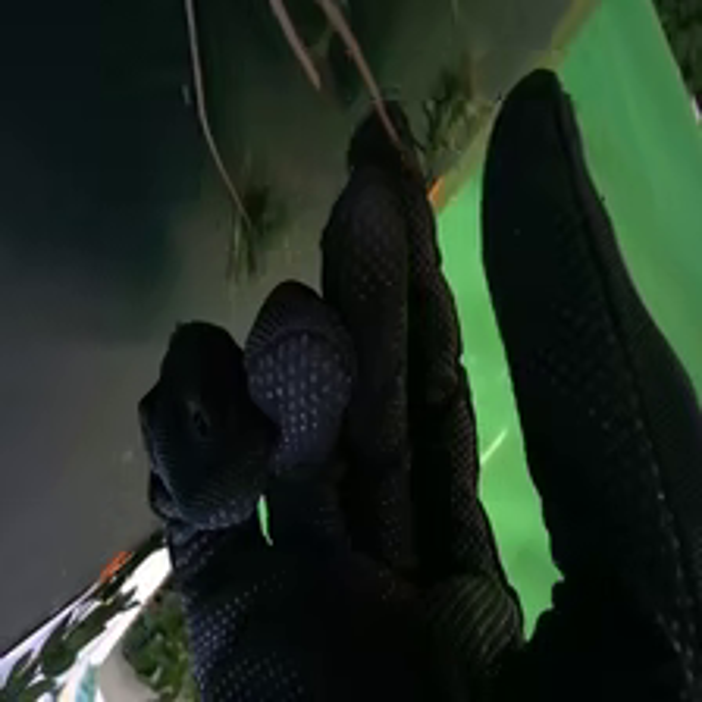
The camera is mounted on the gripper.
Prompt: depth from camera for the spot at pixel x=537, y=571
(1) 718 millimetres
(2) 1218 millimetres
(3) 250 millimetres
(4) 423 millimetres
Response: (2)

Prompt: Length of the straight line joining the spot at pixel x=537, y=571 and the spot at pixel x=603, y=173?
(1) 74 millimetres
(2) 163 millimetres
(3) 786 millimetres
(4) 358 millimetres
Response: (3)

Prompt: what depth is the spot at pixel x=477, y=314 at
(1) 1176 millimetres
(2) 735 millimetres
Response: (1)

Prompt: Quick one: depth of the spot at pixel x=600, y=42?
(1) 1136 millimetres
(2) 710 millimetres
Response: (1)

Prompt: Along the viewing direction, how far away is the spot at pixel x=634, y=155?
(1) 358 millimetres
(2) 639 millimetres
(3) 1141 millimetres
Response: (3)

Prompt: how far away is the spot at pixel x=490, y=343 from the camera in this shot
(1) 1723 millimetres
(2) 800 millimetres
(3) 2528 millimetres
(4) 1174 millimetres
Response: (4)

